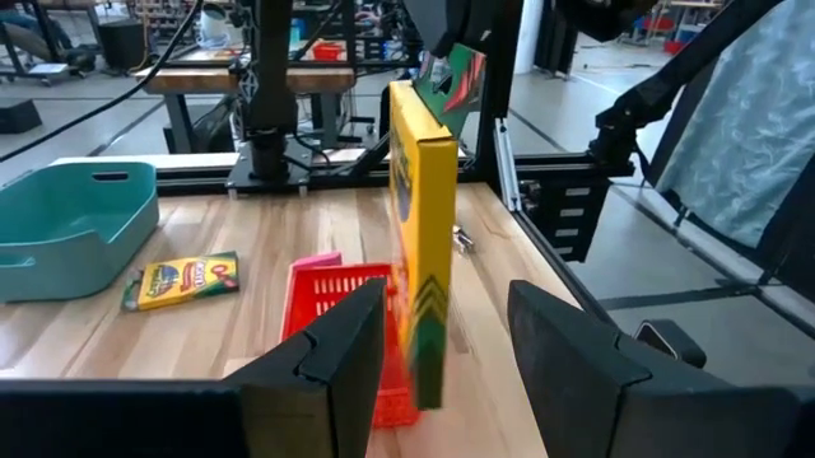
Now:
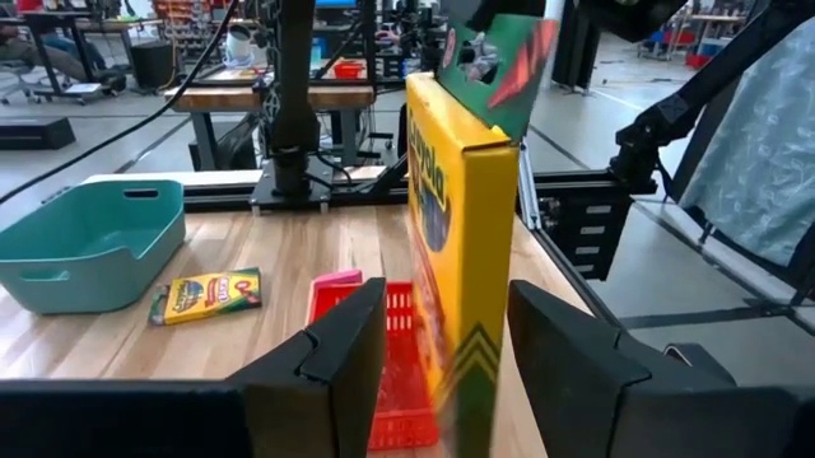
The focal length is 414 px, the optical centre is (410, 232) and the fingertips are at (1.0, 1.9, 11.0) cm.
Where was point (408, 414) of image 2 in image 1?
[388, 393]
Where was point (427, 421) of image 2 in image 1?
[406, 400]
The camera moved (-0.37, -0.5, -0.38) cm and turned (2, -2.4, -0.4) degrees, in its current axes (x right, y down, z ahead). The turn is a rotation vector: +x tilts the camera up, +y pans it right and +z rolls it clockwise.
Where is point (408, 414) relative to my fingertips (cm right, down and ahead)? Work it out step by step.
In image 1: (388, 393)
Lens distortion: small
With the camera's turn undone = (388, 393) rotated by (-2, 2.4, 0.4) degrees = (404, 410)
Shift in x = 404 - 408 = -4 px, too small to triangulate
Estimated depth ≈ 29.9 cm
Right of the camera ≈ -0.2 cm
Down from the camera ≈ 13.3 cm
Offset = (right, down, depth) - fingertips = (-0.2, 13.3, 29.9) - (1.0, 1.9, 11.0) = (-1.2, 11.4, 18.9) cm
If I closed now, would that point be between the fingertips? no
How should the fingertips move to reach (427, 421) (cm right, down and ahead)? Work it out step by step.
In image 1: (406, 400)
Lens distortion: small
With the camera's turn undone = (406, 400) rotated by (-2, 2.4, 0.4) degrees = (422, 417)
Shift in x = 422 - 427 = -5 px, too small to triangulate
Estimated depth ≈ 30.9 cm
Right of the camera ≈ 1.3 cm
Down from the camera ≈ 14.3 cm
Offset = (right, down, depth) - fingertips = (1.3, 14.3, 30.9) - (1.0, 1.9, 11.0) = (0.3, 12.4, 19.9) cm
If I closed now, would that point be between the fingertips? no
